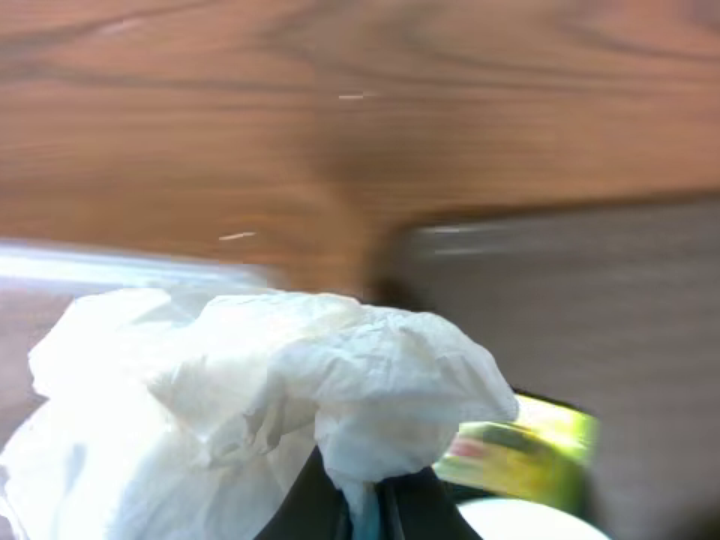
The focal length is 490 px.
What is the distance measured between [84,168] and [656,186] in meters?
0.38

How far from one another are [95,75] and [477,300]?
313 millimetres

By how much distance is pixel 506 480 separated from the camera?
267 mm

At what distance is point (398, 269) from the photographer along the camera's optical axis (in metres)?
0.30

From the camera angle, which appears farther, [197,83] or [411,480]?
[197,83]

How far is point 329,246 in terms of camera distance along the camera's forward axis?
1.013 feet

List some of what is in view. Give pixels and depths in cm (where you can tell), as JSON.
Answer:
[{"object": "crumpled white tissue", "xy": [272, 374]}, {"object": "brown tray", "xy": [633, 300], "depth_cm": 28.3}, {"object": "clear tub", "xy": [62, 263]}]

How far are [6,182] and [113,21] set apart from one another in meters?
0.14

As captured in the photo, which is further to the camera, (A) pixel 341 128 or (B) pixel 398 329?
(A) pixel 341 128

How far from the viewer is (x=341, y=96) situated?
0.33 m

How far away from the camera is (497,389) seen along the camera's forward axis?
0.10 m

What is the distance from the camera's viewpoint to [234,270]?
1.021 ft

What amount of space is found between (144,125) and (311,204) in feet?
0.44

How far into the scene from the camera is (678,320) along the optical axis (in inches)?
10.96

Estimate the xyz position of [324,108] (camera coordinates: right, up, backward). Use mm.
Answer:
(-24, 109, -329)

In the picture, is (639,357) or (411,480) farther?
(639,357)

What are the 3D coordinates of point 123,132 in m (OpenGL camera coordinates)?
(-0.165, 0.096, -0.341)

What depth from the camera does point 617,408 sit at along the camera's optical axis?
0.892 ft
